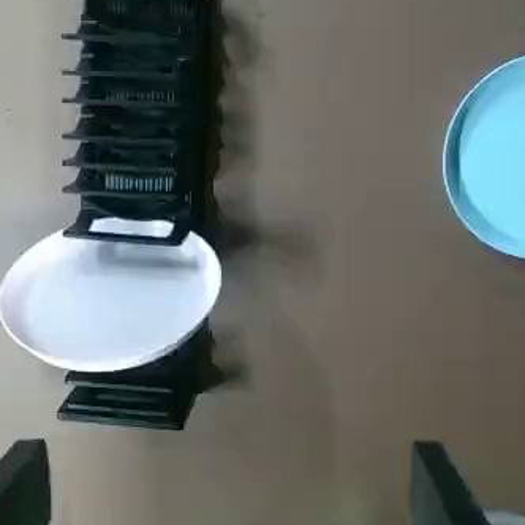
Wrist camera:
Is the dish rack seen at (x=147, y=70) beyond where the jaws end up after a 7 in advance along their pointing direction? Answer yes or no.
yes
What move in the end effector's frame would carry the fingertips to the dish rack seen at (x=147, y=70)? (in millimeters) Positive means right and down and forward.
(-98, -151, 402)
